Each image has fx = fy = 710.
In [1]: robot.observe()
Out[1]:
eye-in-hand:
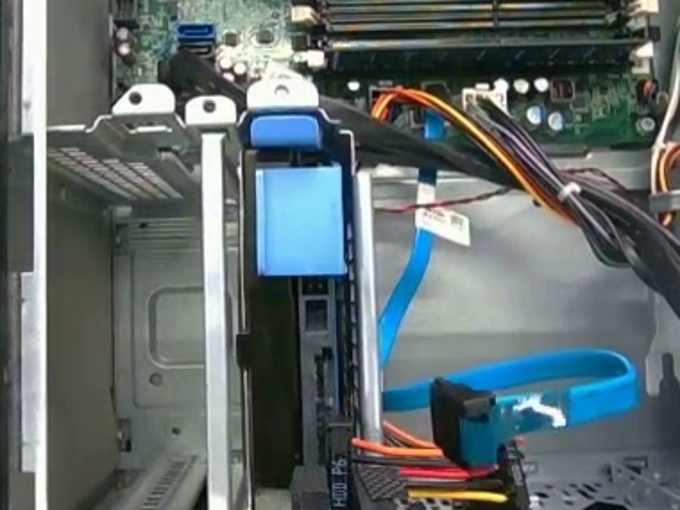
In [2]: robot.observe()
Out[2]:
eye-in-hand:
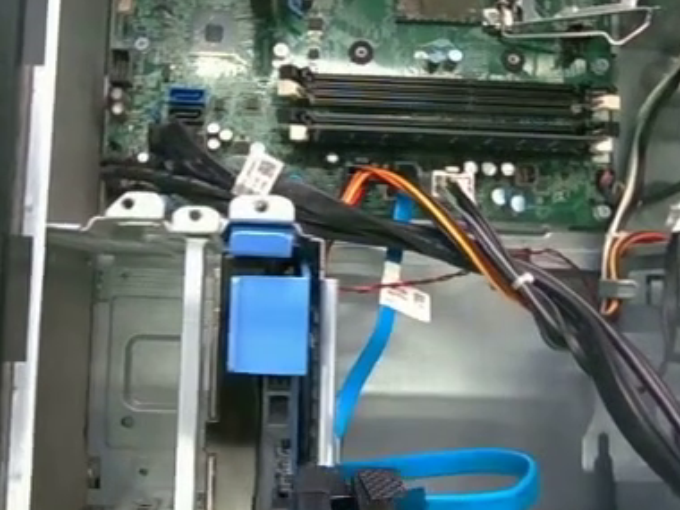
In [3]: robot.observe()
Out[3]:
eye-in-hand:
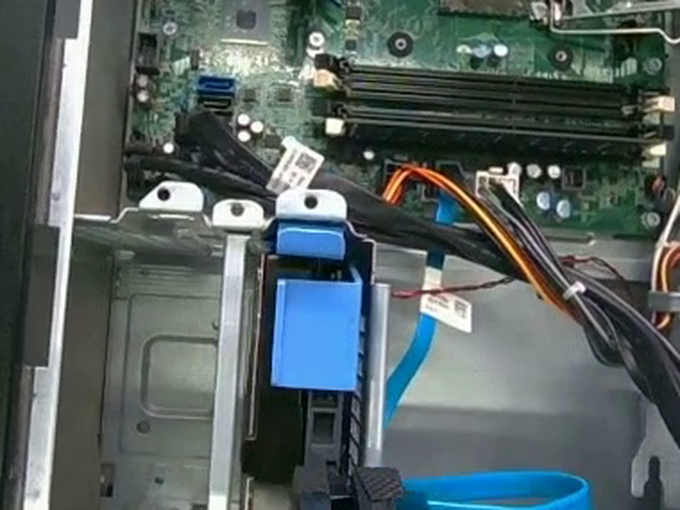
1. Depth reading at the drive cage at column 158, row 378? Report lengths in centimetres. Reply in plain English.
I'd say 32.1 centimetres.
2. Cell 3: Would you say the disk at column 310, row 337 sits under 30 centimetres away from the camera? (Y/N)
Y
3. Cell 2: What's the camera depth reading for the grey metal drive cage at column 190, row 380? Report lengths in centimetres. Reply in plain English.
Depth: 19.1 centimetres.
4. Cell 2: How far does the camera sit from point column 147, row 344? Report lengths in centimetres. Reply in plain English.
Approximately 33.9 centimetres.
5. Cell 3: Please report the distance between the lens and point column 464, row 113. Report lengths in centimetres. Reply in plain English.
Depth: 31.7 centimetres.
